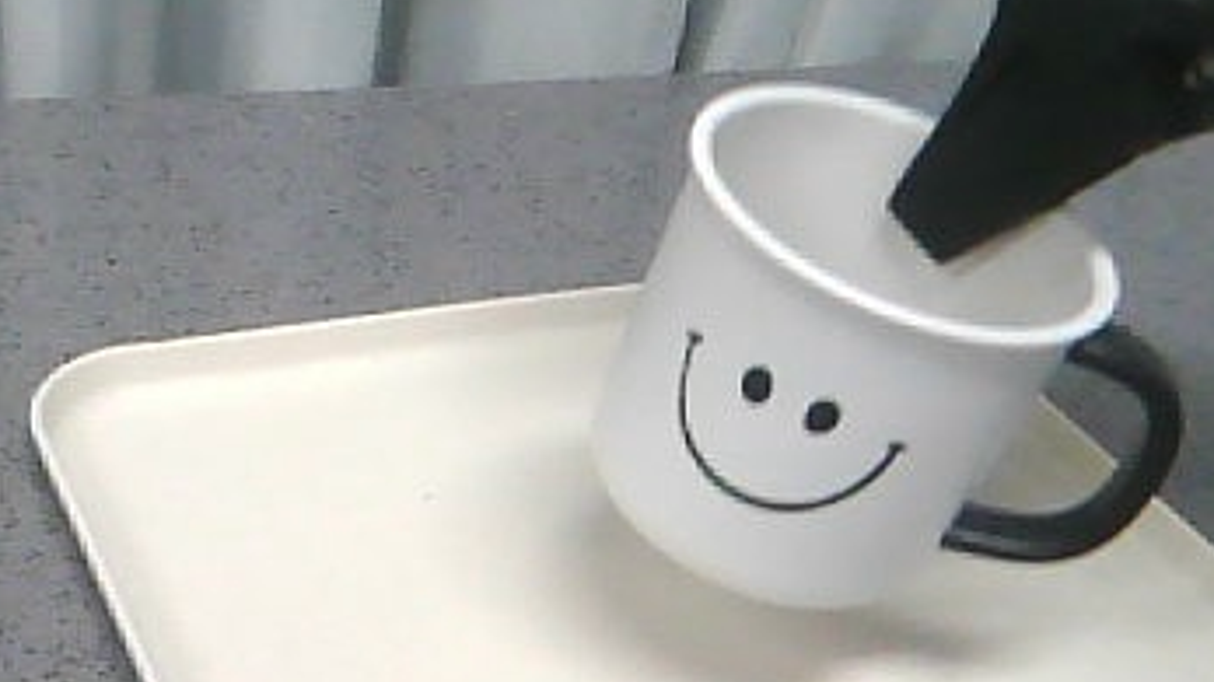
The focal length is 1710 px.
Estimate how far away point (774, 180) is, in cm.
40.0
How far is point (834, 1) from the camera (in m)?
0.730
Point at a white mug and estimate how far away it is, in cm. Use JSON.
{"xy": [813, 389], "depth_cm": 34.4}
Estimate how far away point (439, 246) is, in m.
0.576
